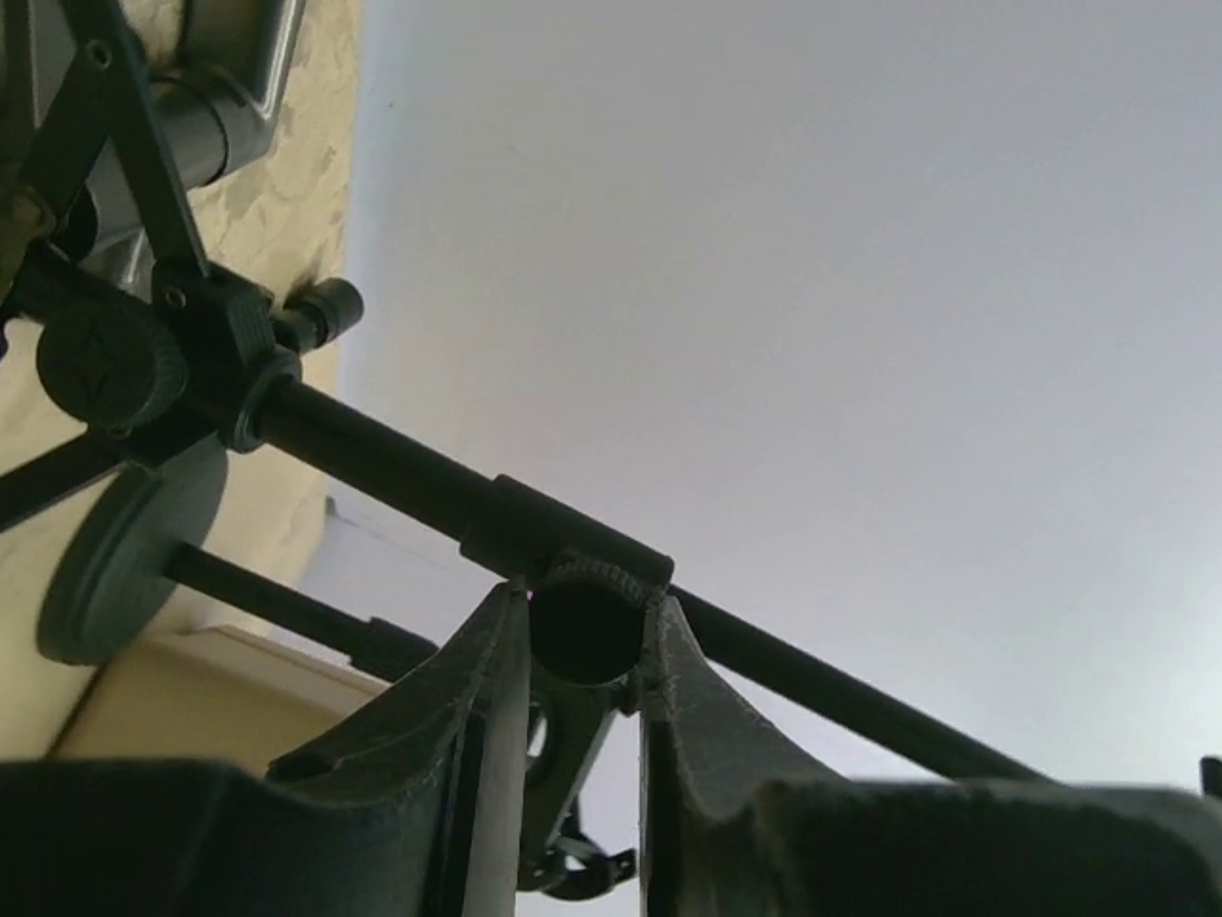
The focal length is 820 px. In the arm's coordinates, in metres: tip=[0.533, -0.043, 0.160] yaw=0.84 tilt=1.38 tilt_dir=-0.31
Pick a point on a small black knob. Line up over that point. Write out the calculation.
Small black knob: at (109, 362)
Where the gripper would land: (586, 599)
Gap right in the image ≈ 0.002 m
Gap up in the image ≈ -0.009 m (measured parallel to the ground, though from here the point appears above the landing spot)
Image right, in the arm's axes = (cos(yaw), sin(yaw)) = (cos(0.84), sin(0.84)) = (0.667, 0.745)
Image up, in the arm's axes = (-sin(yaw), cos(yaw)) = (-0.745, 0.667)
Move = gap right × image right + gap up × image up = 0.002 × (0.667, 0.745) + (-0.009) × (-0.745, 0.667) = (0.008, -0.005) m
Goal = tip + move = (0.533, -0.043) + (0.008, -0.005) = (0.541, -0.048) m
Length of the move = √(0.008² + (-0.005)²) = 0.009 m
Already lined up (within 0.02 m)? 0.009 < 0.02, so yes
